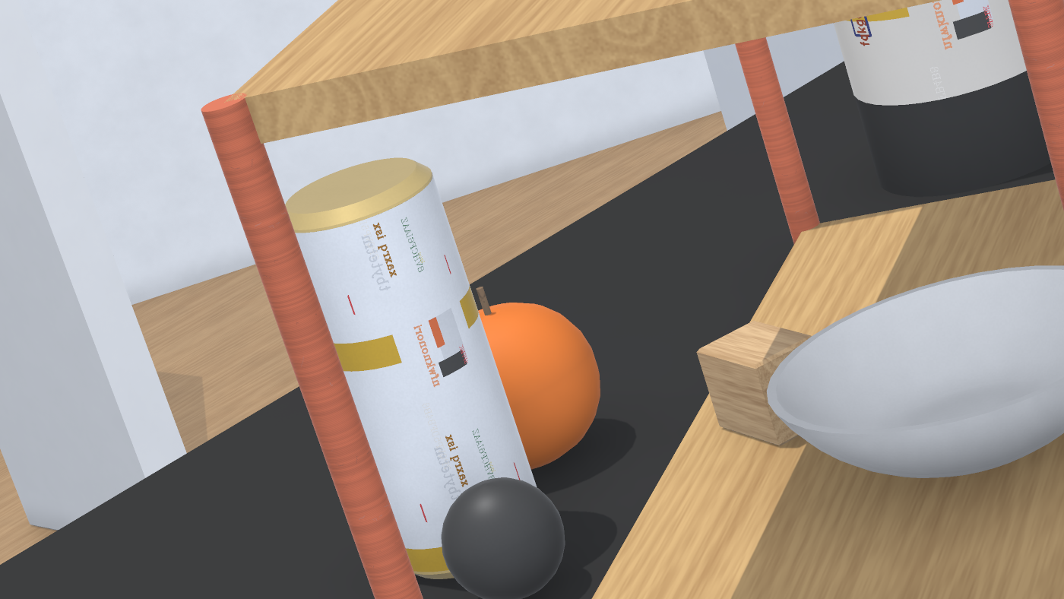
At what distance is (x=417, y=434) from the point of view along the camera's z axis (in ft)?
3.267

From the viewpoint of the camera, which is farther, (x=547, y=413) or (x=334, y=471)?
(x=547, y=413)

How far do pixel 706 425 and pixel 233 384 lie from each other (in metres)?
3.036

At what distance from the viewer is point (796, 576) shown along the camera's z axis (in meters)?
0.909

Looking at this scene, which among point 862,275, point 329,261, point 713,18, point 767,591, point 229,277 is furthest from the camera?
point 229,277

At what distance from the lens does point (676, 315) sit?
1190 mm

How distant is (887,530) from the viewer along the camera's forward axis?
36.18 inches

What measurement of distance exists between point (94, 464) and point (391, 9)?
2813 mm

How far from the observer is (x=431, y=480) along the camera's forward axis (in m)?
1.001

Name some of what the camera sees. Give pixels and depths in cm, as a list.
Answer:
- bowl [935, 376]: 99.8 cm

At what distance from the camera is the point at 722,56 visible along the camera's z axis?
108.22 inches

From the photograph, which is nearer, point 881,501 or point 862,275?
point 881,501

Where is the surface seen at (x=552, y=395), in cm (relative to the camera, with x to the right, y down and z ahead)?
(0.7, 3.3, 105.8)

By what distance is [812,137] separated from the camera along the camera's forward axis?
4.436 ft

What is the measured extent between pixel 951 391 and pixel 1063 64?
30.9 cm

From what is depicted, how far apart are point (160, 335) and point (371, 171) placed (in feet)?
11.073

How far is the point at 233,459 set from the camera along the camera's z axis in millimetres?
1191

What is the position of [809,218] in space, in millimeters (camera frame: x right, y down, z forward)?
(109, -32, 1197)
